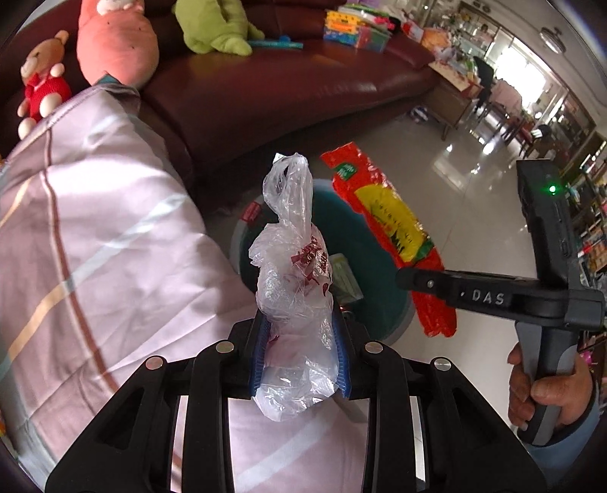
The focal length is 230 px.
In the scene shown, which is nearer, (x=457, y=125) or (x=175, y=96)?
(x=175, y=96)

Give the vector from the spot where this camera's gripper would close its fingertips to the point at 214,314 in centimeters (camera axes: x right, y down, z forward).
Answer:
(-5.3, 0.9, 1.1)

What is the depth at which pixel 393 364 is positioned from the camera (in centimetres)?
6.5

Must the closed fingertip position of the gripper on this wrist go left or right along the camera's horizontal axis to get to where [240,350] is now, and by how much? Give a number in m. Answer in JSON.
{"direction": "left", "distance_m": 0.020}

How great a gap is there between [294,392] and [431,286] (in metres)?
0.120

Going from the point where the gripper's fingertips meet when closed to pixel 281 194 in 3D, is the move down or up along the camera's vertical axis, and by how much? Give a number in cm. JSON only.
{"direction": "up", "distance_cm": 6.4}

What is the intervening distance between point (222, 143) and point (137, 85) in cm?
33.3

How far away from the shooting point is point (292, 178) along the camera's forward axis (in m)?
0.127

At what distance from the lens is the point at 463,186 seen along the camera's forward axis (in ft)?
3.876

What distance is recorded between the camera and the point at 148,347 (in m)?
0.125

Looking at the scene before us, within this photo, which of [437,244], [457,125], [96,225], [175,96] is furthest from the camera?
[457,125]

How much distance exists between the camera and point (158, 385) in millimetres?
54

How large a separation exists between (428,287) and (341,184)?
4.13 inches

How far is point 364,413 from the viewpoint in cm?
18.3

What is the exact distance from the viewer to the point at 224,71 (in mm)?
452

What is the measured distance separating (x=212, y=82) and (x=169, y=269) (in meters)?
0.501

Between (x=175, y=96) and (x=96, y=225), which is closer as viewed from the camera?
(x=96, y=225)

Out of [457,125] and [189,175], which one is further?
[457,125]

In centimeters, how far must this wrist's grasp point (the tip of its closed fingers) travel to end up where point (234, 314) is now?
4.7

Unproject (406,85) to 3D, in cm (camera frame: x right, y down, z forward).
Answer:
(55.3, -81.3, 87.0)

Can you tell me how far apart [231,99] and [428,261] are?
19.36 inches

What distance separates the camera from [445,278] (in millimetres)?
132

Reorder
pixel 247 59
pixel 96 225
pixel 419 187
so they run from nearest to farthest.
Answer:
1. pixel 96 225
2. pixel 247 59
3. pixel 419 187

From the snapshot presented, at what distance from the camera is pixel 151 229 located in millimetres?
164

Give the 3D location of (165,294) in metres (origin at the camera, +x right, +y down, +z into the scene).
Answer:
(-0.093, 0.034, 0.145)

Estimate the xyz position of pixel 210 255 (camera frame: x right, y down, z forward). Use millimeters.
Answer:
(-63, 6, 164)

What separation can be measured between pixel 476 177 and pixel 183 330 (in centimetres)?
192.4
